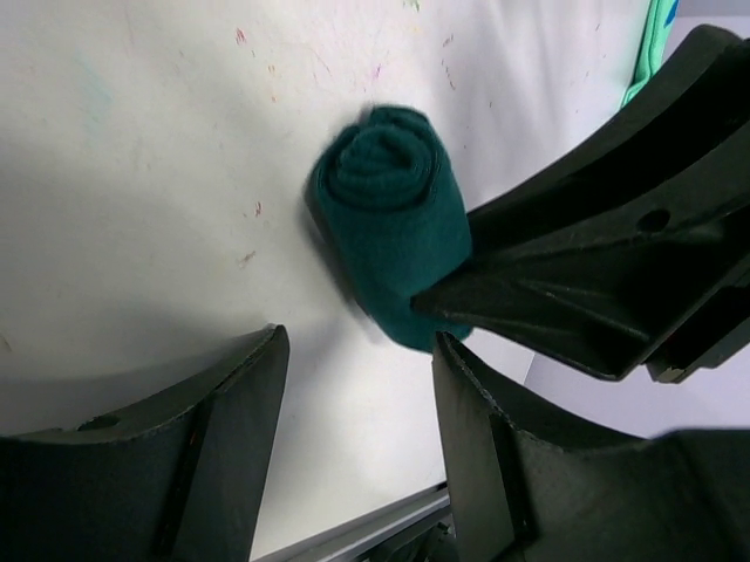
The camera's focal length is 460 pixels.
Lateral offset, tool tip to the dark green sock roll @ 387,193? I need it in inches.
0.4 in right
Camera-to-dark green sock roll @ 387,193 range? I need it in inches.
~5.0 in
